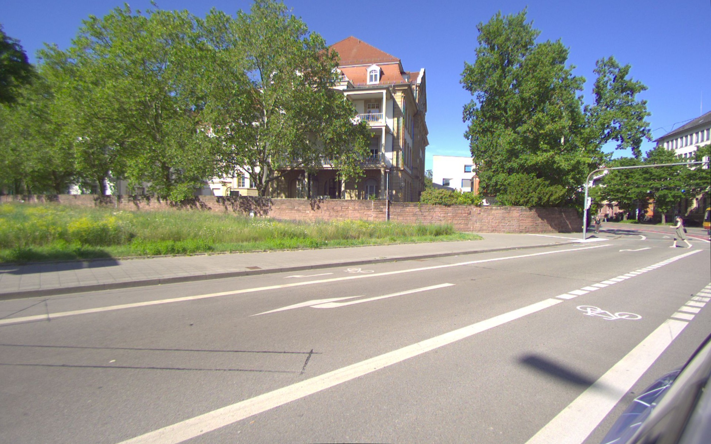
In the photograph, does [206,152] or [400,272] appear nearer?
[400,272]

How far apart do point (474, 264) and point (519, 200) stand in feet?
77.4

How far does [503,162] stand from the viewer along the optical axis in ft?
115

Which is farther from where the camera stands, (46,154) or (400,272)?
(46,154)

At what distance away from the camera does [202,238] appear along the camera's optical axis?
11.8 meters

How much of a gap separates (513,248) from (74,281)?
56.8ft

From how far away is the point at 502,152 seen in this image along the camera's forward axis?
3759 centimetres

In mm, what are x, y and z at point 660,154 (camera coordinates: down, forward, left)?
(-12268, 73589, -61967)

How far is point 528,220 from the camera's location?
32213 mm

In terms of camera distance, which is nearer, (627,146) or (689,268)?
(689,268)

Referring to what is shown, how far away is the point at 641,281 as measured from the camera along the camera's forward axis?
9027 millimetres

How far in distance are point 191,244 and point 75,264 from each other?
3.07 metres

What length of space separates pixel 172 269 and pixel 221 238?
474cm

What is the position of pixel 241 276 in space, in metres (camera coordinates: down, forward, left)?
(1.39, 9.02, 2.68)

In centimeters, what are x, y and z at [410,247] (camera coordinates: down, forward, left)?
(122, 1580, -258)

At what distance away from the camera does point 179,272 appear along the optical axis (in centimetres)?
862

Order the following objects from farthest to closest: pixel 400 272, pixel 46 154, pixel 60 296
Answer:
1. pixel 46 154
2. pixel 400 272
3. pixel 60 296

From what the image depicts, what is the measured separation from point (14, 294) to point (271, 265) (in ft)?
17.0

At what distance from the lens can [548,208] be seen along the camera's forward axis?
33170 millimetres

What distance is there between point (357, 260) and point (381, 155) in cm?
3225

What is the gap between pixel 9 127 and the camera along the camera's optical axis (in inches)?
1481

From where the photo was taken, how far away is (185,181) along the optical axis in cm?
3426

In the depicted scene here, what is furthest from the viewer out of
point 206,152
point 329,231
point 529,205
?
point 529,205
